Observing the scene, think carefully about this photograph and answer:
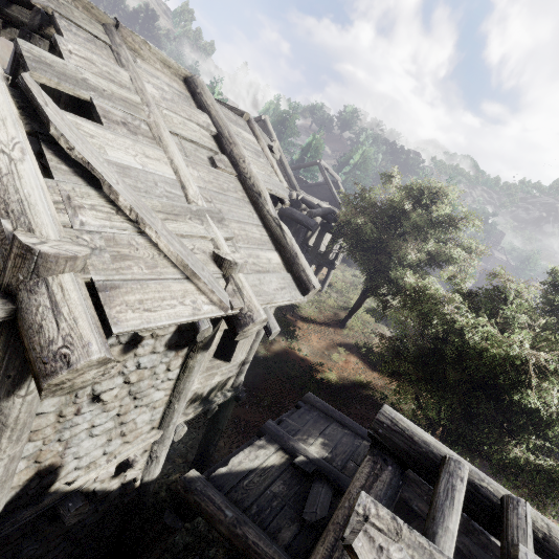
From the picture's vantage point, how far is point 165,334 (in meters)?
4.80

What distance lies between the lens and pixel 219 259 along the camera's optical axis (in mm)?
5040

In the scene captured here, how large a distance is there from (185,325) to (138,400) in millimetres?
1298

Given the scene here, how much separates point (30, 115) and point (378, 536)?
5.33m

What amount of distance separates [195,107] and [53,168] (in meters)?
4.95

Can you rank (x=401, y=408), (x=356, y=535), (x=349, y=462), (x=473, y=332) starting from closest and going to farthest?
(x=356, y=535)
(x=349, y=462)
(x=473, y=332)
(x=401, y=408)

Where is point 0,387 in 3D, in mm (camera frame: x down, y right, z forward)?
(983, -2516, 3124)

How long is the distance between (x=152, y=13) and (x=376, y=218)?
77.3 meters

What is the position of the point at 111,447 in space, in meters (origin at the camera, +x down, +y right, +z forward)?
(2.46, -2.44, 4.97)

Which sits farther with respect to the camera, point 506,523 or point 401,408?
point 401,408

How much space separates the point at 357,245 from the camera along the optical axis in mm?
17900

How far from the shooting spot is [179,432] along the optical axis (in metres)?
6.26

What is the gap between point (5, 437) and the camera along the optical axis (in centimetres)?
332

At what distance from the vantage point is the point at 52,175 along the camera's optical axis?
375 centimetres

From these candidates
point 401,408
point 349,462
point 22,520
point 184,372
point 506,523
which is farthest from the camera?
point 401,408

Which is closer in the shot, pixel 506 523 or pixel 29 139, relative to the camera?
pixel 506 523

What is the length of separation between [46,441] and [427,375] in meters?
9.26

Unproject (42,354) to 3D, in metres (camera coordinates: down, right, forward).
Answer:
(0.59, -1.87, 2.72)

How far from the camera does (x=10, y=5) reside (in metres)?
8.74

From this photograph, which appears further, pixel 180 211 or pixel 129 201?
pixel 180 211

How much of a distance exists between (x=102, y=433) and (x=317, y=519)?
366 centimetres

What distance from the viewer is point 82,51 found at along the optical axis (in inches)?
215

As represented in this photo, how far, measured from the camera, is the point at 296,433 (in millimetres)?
7740
